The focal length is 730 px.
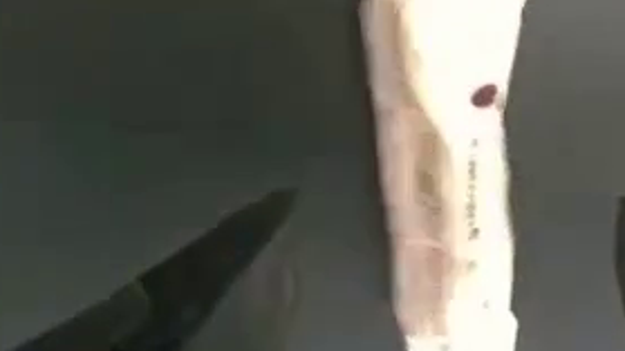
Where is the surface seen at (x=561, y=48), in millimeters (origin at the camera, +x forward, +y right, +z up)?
(122, 43, 22)

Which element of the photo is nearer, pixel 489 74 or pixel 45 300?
pixel 489 74

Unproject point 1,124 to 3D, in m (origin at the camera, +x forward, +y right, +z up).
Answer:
(0.131, -0.053, 0.009)

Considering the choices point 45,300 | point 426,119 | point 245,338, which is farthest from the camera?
point 45,300

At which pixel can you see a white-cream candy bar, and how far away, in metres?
(451, 159), 0.116 metres

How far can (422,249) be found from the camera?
0.126 m

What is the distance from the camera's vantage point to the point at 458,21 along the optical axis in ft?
0.369

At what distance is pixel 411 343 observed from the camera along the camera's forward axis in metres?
0.137

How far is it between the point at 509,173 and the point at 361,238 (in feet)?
0.096

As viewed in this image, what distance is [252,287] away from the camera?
3.27 inches

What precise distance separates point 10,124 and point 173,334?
0.253 feet

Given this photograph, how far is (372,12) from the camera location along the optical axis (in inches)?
4.63

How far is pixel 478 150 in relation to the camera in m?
0.118

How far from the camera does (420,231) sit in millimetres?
125

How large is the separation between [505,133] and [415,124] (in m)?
0.019

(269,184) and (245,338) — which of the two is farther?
(269,184)

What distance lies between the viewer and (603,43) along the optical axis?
121 mm

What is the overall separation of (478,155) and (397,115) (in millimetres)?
15
